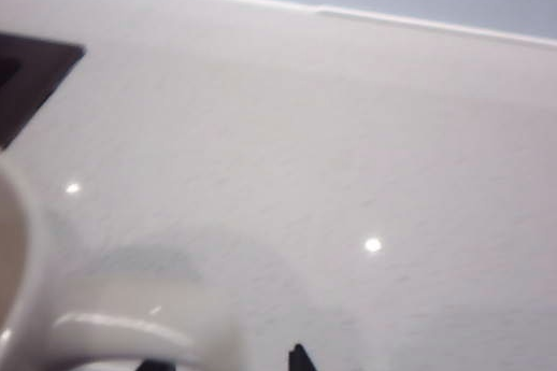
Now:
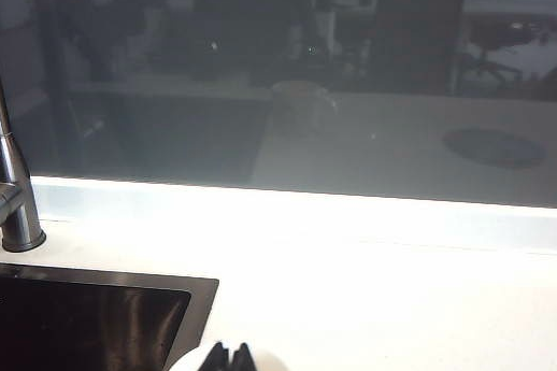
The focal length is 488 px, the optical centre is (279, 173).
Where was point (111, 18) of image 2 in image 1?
out of view
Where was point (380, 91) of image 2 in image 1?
out of view
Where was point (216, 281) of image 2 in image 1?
[78, 49]
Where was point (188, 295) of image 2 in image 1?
[16, 65]
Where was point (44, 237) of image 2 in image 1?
out of view
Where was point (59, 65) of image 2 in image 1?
out of view
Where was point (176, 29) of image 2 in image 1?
out of view
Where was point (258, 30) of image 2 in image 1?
out of view
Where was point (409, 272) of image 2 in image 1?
[427, 70]
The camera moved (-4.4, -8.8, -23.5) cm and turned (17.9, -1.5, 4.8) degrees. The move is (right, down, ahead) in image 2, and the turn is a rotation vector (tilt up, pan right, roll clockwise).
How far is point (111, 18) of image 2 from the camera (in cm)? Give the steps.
Match in image 1: out of view, so can't triangulate
Depth ≈ 55.0 cm
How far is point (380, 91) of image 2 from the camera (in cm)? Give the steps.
Match in image 1: out of view, so can't triangulate
Depth ≈ 56.7 cm
